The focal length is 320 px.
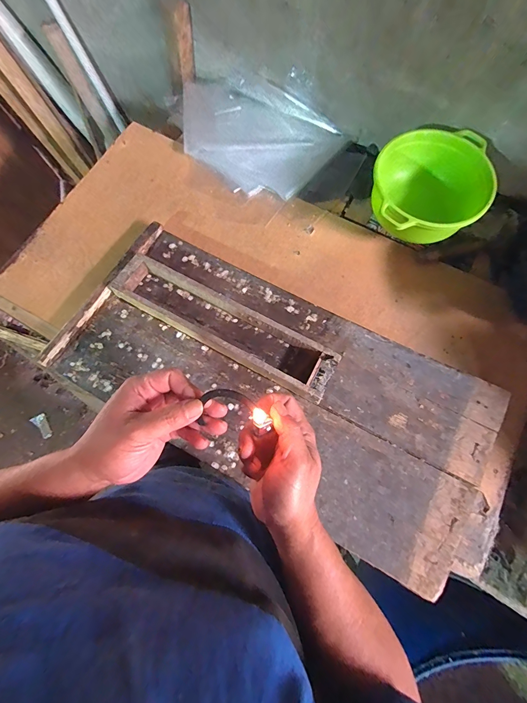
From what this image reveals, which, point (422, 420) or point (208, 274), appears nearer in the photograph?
point (422, 420)

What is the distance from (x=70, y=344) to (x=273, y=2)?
0.741m

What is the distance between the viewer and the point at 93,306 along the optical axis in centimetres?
60.2

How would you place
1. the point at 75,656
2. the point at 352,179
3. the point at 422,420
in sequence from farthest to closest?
the point at 352,179 → the point at 422,420 → the point at 75,656

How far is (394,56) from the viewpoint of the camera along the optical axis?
1.893 feet

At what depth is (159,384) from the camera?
30.3 cm

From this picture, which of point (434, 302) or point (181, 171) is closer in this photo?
point (434, 302)

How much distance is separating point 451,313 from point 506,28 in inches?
16.97

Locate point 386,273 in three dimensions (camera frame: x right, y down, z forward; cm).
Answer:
(25.5, -16.1, 67.2)

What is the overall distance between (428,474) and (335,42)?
78.9 cm

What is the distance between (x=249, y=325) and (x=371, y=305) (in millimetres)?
251

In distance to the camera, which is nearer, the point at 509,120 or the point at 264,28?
the point at 509,120

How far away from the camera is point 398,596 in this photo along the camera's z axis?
0.699 m

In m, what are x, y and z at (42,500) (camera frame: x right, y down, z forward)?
(-0.196, 0.132, 0.288)

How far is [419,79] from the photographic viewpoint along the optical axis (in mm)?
586

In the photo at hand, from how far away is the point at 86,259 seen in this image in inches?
26.54

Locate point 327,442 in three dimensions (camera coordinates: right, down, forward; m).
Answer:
(0.108, 0.152, 0.545)

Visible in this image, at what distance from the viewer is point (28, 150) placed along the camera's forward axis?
61.26 inches

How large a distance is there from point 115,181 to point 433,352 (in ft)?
2.524

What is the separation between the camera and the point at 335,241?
2.280ft

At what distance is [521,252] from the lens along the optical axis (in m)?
0.597

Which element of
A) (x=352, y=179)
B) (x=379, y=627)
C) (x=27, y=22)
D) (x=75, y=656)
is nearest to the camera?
(x=75, y=656)

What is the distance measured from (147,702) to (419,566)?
0.458 m
